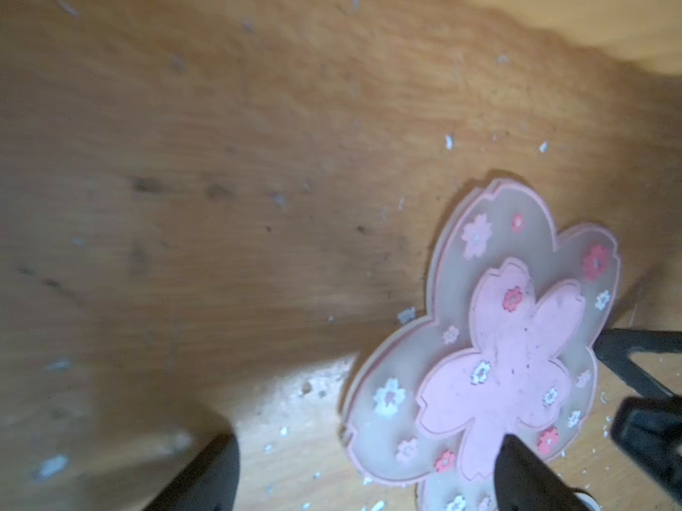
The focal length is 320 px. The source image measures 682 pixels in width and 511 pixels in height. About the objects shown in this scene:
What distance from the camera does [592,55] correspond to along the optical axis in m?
0.12

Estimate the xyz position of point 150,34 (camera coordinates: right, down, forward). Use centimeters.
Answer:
(-3.9, -4.3, 7.0)

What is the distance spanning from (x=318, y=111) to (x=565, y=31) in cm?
9.8

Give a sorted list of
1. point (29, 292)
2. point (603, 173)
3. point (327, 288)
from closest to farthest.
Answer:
point (29, 292) → point (327, 288) → point (603, 173)

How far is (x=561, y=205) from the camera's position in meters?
0.13

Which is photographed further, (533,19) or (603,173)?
(603,173)

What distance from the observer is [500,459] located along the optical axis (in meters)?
0.09

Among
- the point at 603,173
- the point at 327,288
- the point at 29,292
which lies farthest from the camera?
the point at 603,173

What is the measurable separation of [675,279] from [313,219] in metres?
0.24

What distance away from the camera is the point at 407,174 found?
0.10 meters

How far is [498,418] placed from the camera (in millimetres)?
144

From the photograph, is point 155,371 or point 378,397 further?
point 378,397

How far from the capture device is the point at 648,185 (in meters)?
0.16

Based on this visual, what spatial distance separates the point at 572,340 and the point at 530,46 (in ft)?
0.42

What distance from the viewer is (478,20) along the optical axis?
0.10m

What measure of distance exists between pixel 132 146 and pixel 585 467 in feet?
0.90

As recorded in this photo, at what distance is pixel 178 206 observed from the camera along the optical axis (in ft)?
0.26

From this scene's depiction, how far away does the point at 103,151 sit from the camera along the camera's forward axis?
70 millimetres

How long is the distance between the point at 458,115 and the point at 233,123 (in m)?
0.07

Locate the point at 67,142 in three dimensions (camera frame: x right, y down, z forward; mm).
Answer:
(-55, -21, 68)

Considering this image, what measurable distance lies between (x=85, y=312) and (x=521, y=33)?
14.6 centimetres

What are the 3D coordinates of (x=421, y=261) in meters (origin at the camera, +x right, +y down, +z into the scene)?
(0.028, 0.002, 0.110)
